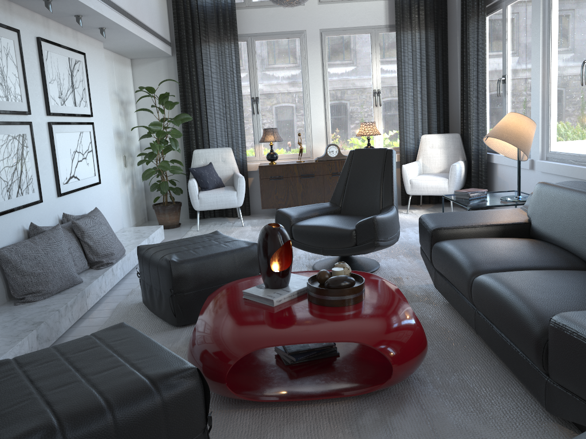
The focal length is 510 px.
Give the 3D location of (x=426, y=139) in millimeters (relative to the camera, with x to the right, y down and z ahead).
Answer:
(1505, -679, 5736)

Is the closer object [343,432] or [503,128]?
[343,432]

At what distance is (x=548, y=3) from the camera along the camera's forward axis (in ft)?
13.1

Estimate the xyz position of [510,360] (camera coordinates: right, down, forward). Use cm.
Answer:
(83, 62, 193)

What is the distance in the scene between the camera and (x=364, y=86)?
591 cm

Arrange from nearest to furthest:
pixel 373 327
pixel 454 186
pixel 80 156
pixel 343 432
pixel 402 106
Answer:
pixel 343 432 < pixel 373 327 < pixel 80 156 < pixel 454 186 < pixel 402 106

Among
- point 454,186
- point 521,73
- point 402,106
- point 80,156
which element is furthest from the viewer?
point 402,106

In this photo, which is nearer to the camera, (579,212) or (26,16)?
(579,212)

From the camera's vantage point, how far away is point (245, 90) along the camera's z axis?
5899mm

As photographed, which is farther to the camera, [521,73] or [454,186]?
[454,186]

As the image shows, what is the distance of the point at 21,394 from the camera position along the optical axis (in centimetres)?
135

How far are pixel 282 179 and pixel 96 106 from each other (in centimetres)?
205

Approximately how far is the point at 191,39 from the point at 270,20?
3.02 ft

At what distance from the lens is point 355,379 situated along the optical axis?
201 centimetres

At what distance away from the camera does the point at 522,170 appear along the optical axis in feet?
14.9

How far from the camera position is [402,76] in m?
5.76

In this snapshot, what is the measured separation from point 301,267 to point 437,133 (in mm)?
2957

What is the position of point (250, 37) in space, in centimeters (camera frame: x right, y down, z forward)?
(-48, -185, 579)

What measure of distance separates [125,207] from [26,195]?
2196 millimetres

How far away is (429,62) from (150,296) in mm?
4218

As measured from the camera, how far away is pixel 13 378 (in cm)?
145

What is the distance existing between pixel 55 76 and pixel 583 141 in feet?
12.6

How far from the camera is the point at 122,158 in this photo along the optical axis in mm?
5307
